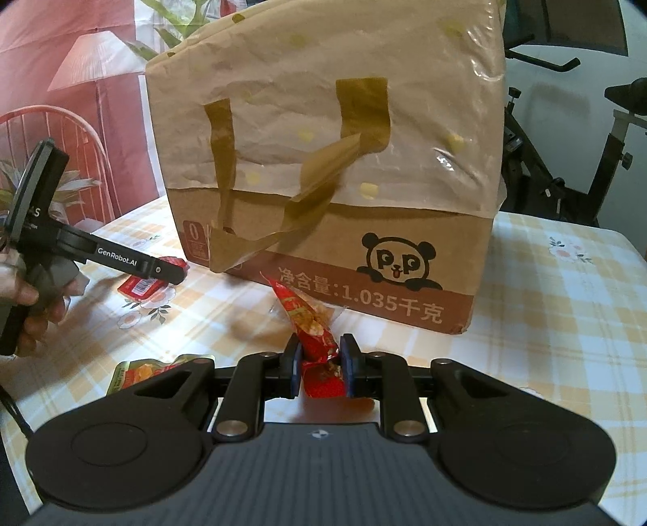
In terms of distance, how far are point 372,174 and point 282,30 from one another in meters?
0.103

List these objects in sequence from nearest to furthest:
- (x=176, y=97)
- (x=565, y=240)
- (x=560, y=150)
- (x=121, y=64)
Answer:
1. (x=176, y=97)
2. (x=565, y=240)
3. (x=121, y=64)
4. (x=560, y=150)

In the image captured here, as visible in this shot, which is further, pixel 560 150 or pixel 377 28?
pixel 560 150

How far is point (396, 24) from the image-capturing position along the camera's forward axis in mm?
108

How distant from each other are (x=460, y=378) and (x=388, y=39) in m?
0.149

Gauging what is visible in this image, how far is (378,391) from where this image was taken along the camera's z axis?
9.3 centimetres

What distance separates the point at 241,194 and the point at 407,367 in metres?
0.176

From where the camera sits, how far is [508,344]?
0.565ft

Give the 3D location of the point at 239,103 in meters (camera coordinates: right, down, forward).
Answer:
(-0.055, -0.111, 0.178)

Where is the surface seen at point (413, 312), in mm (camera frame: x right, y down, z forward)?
(62, 29, 194)

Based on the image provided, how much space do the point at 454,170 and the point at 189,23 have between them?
2.649 feet

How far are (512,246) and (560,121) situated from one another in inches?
45.43

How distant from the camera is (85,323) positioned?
232 mm

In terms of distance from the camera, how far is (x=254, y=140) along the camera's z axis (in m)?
0.187

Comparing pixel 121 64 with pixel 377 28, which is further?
pixel 121 64

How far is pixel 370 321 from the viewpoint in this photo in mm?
211

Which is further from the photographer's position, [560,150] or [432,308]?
[560,150]

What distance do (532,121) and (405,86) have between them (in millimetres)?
1407

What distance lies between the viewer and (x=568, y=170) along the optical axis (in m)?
0.902

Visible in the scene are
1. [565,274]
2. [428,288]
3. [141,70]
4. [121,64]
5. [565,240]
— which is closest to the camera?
[428,288]

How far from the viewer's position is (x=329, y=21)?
0.120 meters

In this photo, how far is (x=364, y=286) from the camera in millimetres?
205

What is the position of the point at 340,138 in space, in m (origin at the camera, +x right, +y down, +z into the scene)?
(0.011, -0.073, 0.159)
